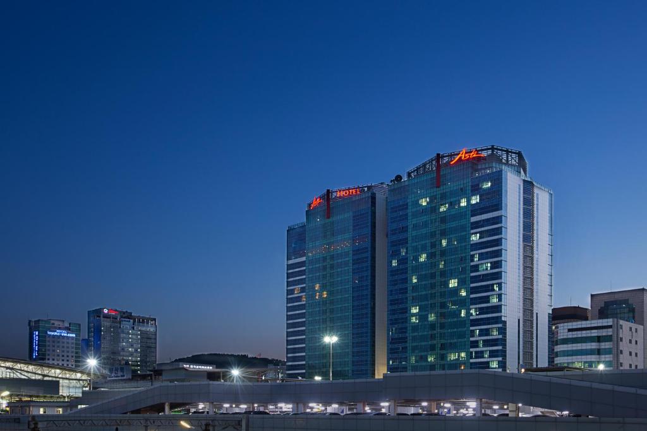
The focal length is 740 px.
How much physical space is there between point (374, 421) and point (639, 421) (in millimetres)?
25519

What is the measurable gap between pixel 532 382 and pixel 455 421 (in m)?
9.98

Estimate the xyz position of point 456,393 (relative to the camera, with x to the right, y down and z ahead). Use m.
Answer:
(14.23, 19.07, 79.25)

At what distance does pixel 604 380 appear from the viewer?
7656 cm

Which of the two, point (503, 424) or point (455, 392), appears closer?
point (503, 424)

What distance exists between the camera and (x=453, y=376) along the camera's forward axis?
7969 cm

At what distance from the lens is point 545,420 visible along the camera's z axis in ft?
213

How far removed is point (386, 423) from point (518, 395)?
13.6 meters

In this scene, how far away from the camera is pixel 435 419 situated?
233 feet

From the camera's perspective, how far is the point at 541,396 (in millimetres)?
73875

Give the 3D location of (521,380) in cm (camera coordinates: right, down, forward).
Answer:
(1998, 1670, 7469)

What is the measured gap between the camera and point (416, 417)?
72500mm

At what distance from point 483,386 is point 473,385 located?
1.06 m

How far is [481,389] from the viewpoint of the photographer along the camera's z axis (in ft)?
254

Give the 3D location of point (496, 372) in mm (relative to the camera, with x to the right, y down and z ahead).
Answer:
(18072, 16453, 77438)

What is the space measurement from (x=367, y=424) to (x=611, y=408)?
23595 millimetres

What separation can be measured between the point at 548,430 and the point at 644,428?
7.96 m

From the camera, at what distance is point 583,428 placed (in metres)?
64.1

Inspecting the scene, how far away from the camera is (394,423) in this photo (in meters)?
73.9
